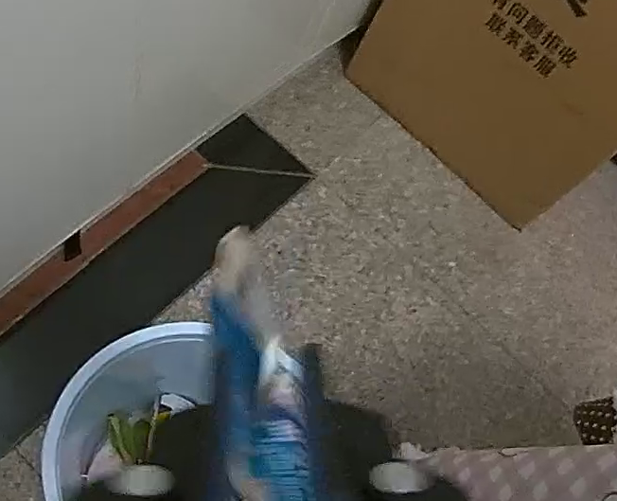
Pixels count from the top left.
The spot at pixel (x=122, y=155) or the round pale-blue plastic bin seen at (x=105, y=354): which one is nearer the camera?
the round pale-blue plastic bin seen at (x=105, y=354)
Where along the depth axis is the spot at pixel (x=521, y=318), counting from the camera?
0.910 metres
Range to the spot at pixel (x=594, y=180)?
1.127 metres
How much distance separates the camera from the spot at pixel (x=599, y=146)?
0.794 metres
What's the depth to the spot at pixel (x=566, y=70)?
0.748 metres
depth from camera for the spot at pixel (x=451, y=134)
0.954 metres
